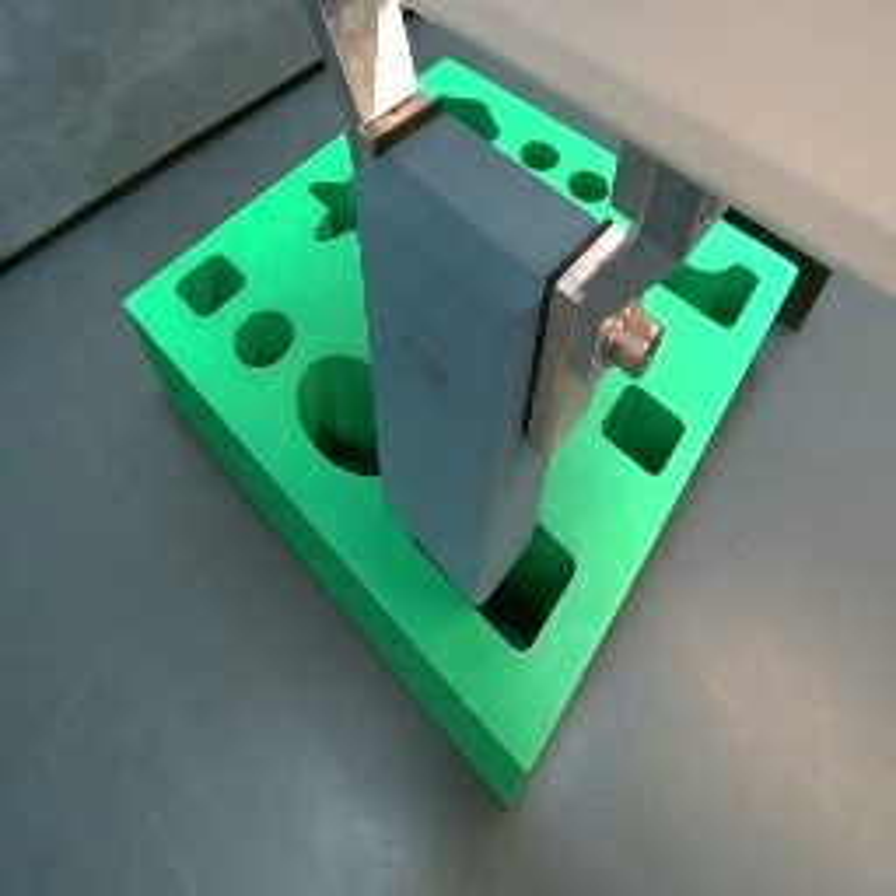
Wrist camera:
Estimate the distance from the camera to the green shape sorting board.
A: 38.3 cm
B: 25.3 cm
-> B
